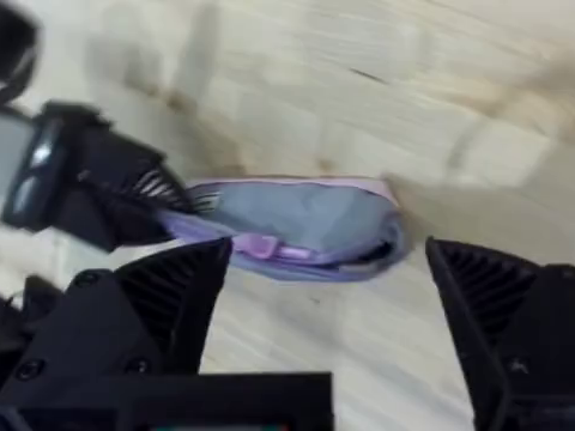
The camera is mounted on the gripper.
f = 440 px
> How far from the camera would you say the spot at (x=174, y=104) is (m)?
0.452 m.
> Work out how far the spot at (x=175, y=32) is from the camera's viewpoint. I need it in m.
0.432 m.
> The spot at (x=270, y=195) or the spot at (x=167, y=52): which one is farther away from the camera?
The spot at (x=167, y=52).
> From where the camera sits, does the spot at (x=404, y=371) lie nearer than the spot at (x=462, y=224)?
No.
> How far back from the lens is the spot at (x=391, y=281) (m)?
0.383 m.
> Kindly provide the distance between the spot at (x=174, y=104) and the spot at (x=167, y=52). I need it in m.
0.051 m.
